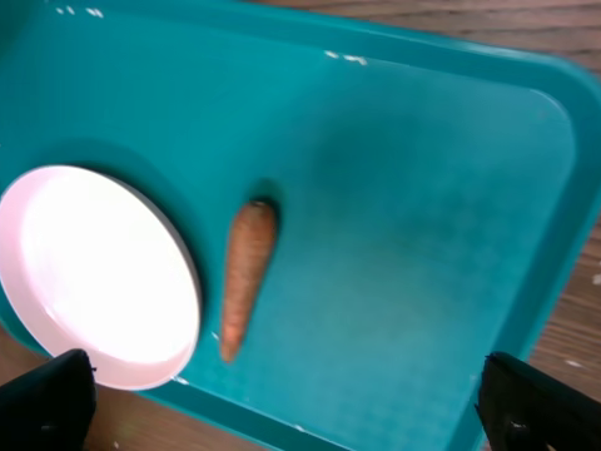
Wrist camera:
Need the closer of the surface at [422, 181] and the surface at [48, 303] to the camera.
The surface at [422, 181]
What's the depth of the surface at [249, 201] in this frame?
Approx. 10.5 in
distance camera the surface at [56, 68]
Approx. 10.8 in
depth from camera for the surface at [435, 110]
Approx. 8.7 in
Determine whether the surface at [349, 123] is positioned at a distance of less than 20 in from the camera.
Yes
